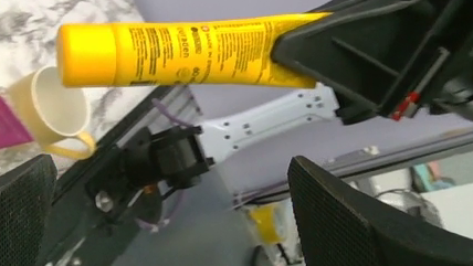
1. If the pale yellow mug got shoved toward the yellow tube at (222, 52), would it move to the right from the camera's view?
yes
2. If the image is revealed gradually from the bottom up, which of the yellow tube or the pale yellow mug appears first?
the pale yellow mug
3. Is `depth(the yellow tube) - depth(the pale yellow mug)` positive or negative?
negative
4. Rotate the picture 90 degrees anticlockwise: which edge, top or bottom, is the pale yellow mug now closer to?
bottom
